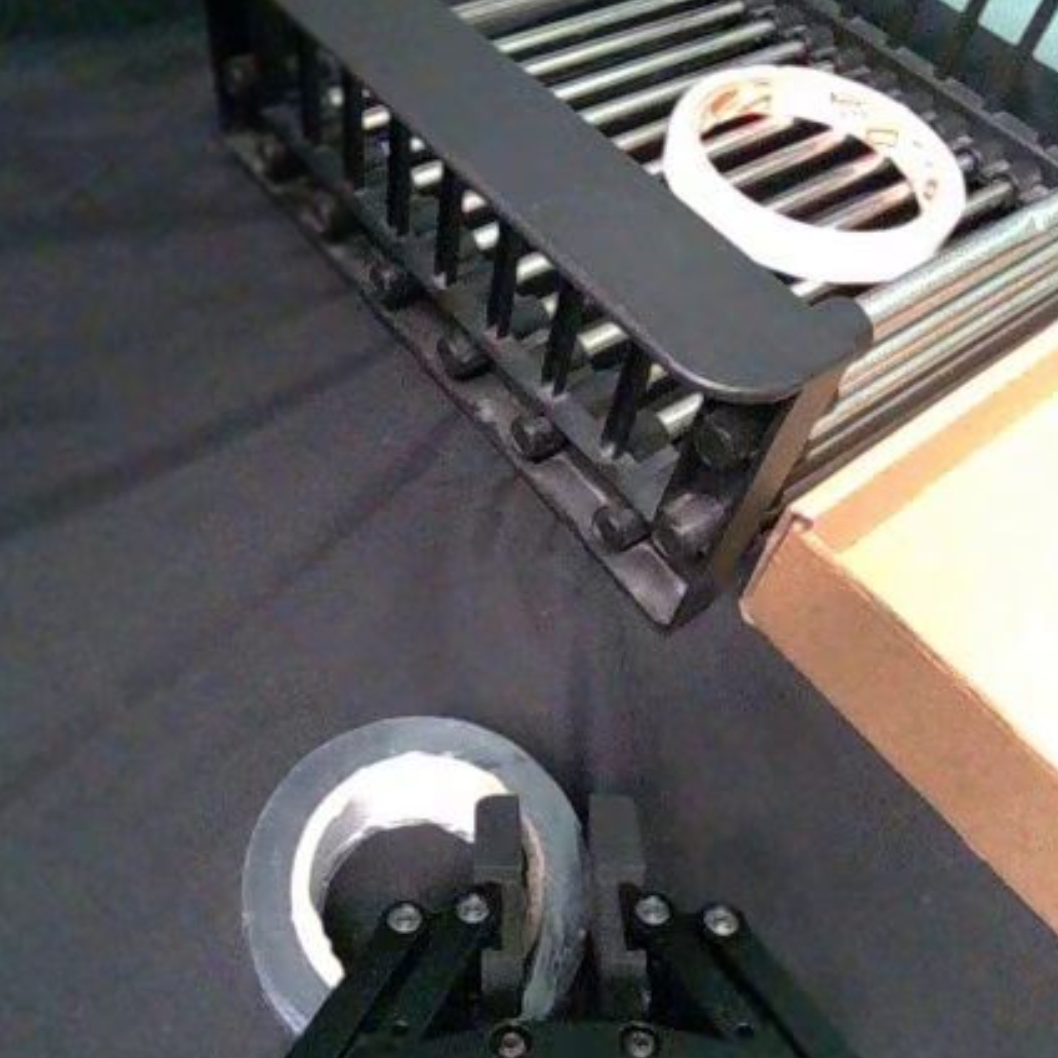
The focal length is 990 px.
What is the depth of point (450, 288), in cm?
25.5
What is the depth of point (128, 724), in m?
0.201
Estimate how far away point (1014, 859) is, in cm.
19.6
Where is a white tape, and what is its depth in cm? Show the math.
Position in the image: (782, 93)
Opposite edges: (670, 122), (955, 229)
Apparent span = √((955 - 670)² + (229 - 122)²) = 304 px
Real span ≈ 9.2 cm
Distance from the camera = focal length · real span / apparent span = 990 · 9.2 / 304 = 30.0 cm
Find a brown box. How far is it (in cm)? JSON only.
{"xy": [1049, 592], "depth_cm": 24.6}
